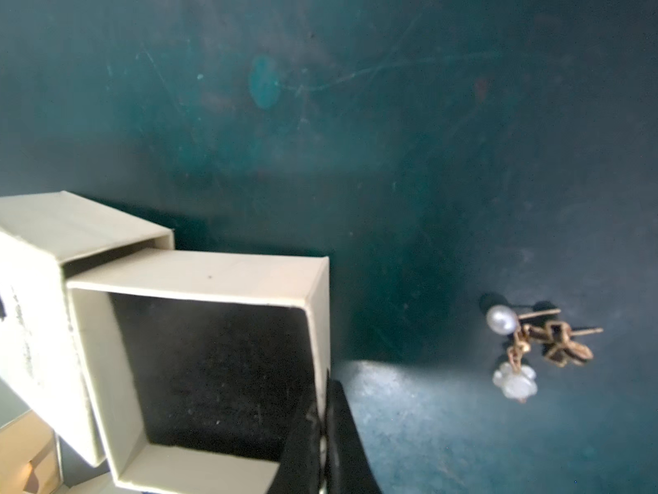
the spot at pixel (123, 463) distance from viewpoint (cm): 10.1
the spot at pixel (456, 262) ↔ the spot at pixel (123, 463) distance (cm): 13.9
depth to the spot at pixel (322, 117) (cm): 9.1
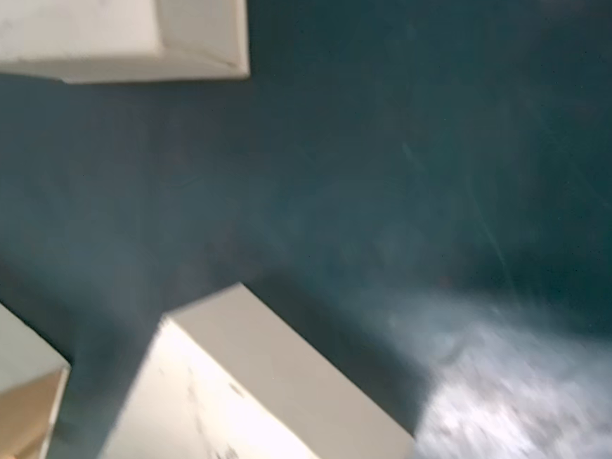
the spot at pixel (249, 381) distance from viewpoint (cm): 13.3
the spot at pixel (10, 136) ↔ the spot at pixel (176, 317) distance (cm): 11.9
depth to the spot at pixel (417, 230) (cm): 14.0
